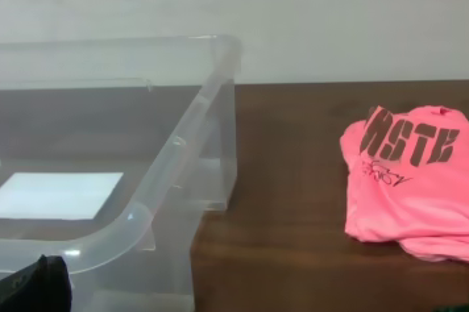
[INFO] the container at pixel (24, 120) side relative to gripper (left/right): left
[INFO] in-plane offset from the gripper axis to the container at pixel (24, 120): 0.27 metres left, then 0.10 metres down
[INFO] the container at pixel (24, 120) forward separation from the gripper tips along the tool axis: 0.34 metres
